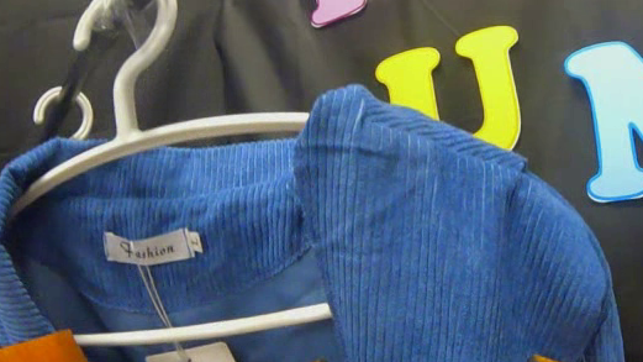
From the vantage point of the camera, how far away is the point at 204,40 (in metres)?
1.229

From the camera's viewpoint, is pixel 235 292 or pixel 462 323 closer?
pixel 462 323

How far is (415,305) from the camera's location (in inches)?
5.00

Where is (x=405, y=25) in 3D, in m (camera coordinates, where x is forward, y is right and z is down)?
(0.868, 0.183, -0.427)

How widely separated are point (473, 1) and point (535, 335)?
0.851 m

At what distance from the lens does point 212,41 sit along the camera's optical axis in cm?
125.2

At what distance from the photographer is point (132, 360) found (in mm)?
175

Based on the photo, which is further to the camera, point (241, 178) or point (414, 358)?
point (241, 178)

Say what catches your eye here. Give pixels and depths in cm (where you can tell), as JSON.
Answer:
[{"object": "blue corduroy jacket", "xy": [423, 277], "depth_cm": 12.8}, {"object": "white hanger", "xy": [177, 135]}]

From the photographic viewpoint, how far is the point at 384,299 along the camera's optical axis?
131mm

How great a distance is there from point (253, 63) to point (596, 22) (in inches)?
36.12

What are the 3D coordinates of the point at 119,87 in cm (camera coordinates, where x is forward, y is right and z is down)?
(15.5, -9.3, -4.6)

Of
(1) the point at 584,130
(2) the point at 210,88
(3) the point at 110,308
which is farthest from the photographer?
(2) the point at 210,88

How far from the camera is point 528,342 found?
0.119 m

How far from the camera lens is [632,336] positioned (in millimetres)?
490

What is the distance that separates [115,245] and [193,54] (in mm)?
1179

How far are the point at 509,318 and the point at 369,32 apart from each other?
0.947 meters

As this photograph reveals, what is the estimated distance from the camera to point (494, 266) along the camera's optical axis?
0.399 feet
